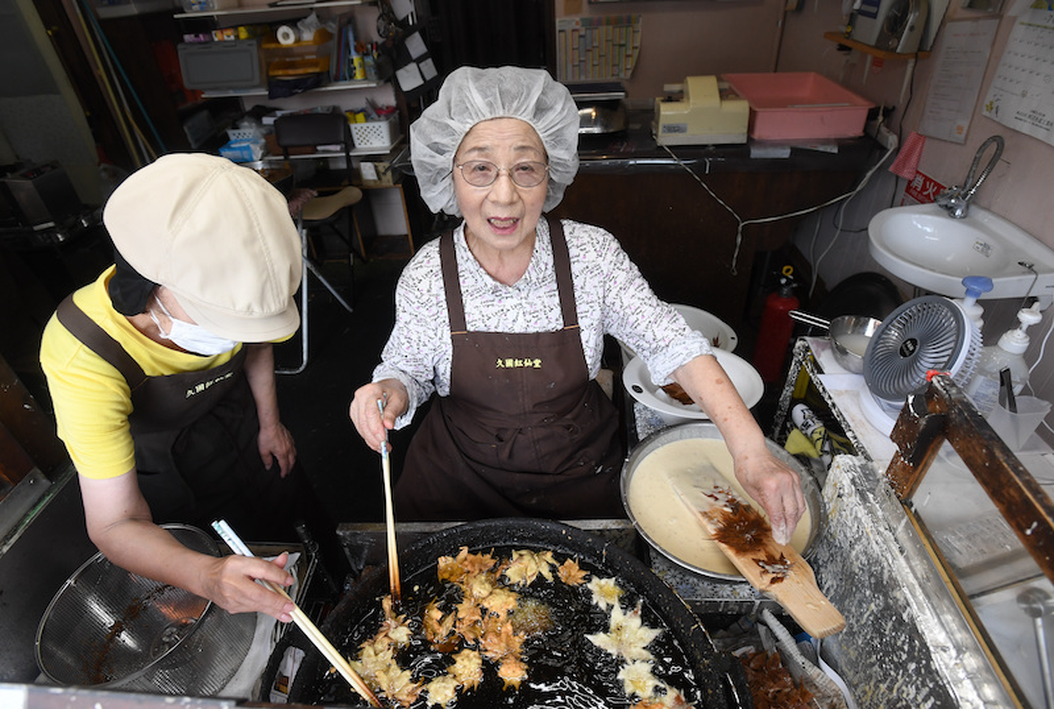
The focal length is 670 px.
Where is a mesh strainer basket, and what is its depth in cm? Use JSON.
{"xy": [140, 630], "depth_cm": 101.8}
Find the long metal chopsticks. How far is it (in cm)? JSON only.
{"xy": [390, 518], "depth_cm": 95.7}
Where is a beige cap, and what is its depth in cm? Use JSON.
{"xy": [211, 243], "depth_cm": 87.3}
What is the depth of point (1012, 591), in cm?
70.8
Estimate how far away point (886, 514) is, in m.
0.855
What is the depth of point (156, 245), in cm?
86.7
